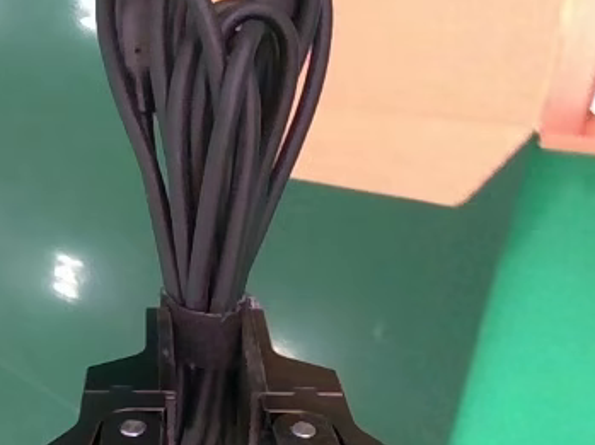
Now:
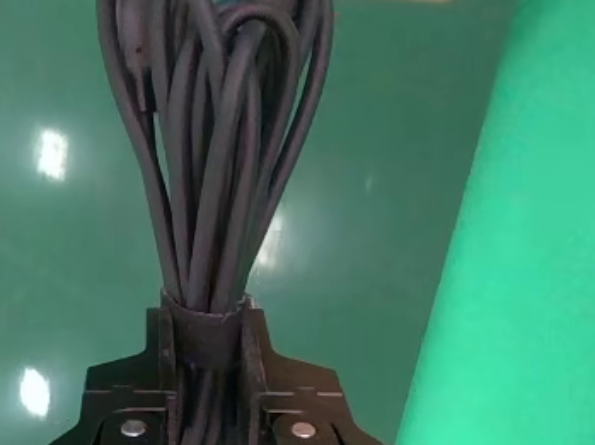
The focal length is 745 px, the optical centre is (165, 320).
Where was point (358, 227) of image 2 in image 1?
[369, 393]
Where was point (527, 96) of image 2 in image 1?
[519, 292]
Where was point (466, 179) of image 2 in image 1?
[467, 359]
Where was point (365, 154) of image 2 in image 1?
[376, 328]
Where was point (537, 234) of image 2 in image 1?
[532, 413]
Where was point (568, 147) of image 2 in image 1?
[557, 339]
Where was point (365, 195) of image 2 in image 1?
[376, 365]
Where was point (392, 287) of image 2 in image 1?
out of view
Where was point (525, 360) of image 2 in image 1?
out of view
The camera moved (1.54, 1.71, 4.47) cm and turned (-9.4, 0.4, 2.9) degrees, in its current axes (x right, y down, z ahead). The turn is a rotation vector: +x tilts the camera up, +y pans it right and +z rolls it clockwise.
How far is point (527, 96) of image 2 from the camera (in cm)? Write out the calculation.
Same point in image 1: (519, 292)
Lens distortion: small
Without the rotation = (519, 292) rotated by (9.4, -0.4, -2.9) degrees = (515, 150)
Shift in y = 150 - 96 = 54 px
Pixels from centre = 150 - 320 = -170 px
Depth = (focal length * move down - pixels from centre * move ahead) / shift = (745 * 1.71 - (-170) * 4.47) / 54 = (1273.95 - (-759.9)) / 54 = 2033.85 / 54 = 37.7 cm
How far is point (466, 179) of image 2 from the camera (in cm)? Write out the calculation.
Same point in image 1: (467, 359)
Lens distortion: small
Without the rotation = (467, 359) rotated by (9.4, -0.4, -2.9) degrees = (461, 221)
Shift in y = 221 - 179 = 42 px
Pixels from centre = 221 - 320 = -99 px
Depth = (focal length * move down - pixels from centre * move ahead) / shift = (745 * 1.71 - (-99) * 4.47) / 42 = (1273.95 - (-442.53)) / 42 = 1716.48 / 42 = 40.9 cm
